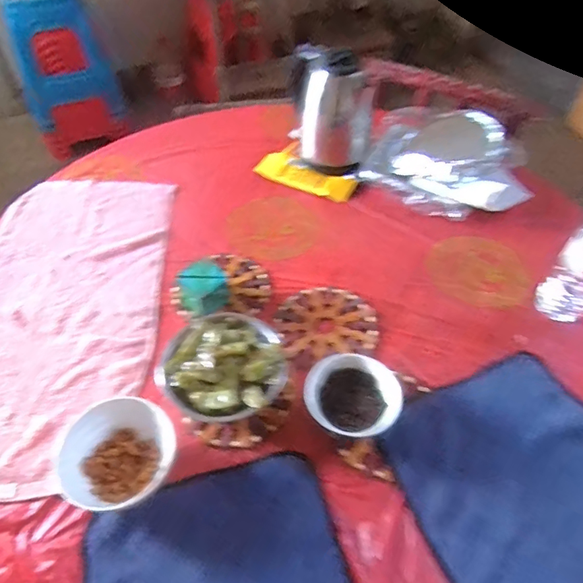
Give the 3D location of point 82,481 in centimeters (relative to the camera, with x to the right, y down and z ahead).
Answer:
(-26.8, 24.4, 61.5)

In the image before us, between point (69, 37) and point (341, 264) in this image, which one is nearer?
point (341, 264)

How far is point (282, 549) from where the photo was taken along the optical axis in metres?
0.57

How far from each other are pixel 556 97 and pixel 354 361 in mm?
2070

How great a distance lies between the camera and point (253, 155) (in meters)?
1.08

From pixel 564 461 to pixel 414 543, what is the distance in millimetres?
231

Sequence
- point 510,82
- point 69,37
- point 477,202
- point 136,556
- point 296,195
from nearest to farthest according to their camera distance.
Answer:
point 136,556
point 477,202
point 296,195
point 69,37
point 510,82

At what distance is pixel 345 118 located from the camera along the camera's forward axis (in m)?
0.94

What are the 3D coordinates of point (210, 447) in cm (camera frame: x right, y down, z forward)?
(-11.2, 21.5, 65.9)

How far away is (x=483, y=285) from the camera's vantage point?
0.85 metres

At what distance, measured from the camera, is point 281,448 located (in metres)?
0.66

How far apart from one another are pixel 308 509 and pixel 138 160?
0.83 metres

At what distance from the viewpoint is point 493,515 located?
1.969ft

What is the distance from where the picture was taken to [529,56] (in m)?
2.04

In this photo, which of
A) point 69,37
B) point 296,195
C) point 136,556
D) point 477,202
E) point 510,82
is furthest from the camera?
point 510,82

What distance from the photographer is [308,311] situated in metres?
0.80

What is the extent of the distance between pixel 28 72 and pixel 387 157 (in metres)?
1.77

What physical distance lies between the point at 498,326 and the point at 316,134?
51.3 centimetres

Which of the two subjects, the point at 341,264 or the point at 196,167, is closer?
the point at 341,264

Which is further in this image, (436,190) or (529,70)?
(529,70)

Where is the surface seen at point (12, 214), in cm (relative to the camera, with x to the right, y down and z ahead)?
(-56.7, -15.7, 97.3)

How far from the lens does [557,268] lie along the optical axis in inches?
29.12

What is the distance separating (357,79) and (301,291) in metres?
0.41
